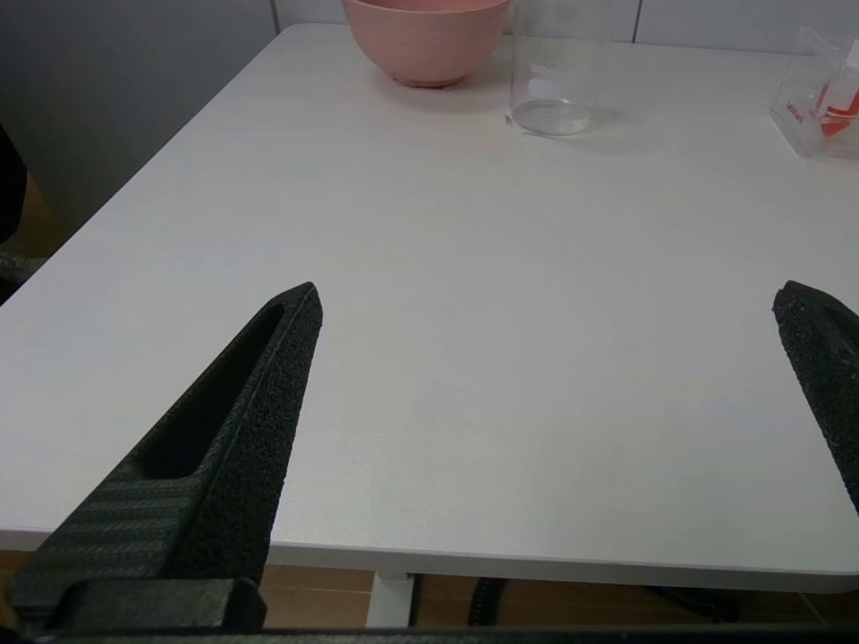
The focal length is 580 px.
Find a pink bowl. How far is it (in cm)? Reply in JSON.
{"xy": [429, 38], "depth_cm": 46.3}
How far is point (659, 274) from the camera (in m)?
0.34
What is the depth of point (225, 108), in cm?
47.0
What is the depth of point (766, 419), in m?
0.27
